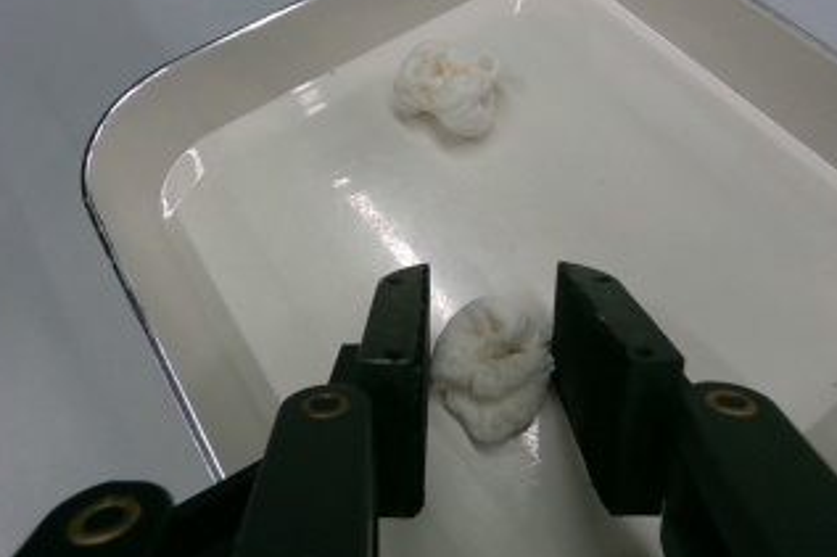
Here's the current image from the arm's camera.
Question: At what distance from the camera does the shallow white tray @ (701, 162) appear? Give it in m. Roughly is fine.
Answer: Somewhere near 0.13 m.

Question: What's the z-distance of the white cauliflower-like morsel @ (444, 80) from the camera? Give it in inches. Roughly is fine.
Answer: Close to 5 in.

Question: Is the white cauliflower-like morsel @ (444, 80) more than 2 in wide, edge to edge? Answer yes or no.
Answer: No

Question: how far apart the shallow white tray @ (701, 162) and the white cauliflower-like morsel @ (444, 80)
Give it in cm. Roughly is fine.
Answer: Approximately 6 cm.

